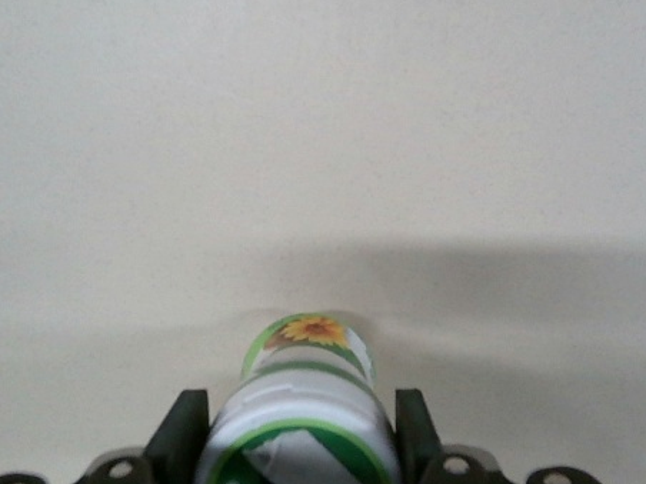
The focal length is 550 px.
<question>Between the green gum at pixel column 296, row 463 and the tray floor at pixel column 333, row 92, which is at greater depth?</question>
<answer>the tray floor</answer>
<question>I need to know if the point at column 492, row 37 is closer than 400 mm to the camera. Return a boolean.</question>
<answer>true</answer>
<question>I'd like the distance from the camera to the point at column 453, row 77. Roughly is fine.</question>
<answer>218 mm</answer>
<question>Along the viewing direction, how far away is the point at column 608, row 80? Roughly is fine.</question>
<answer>214 mm</answer>
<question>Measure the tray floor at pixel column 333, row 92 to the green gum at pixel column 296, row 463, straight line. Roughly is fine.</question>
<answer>144 mm</answer>
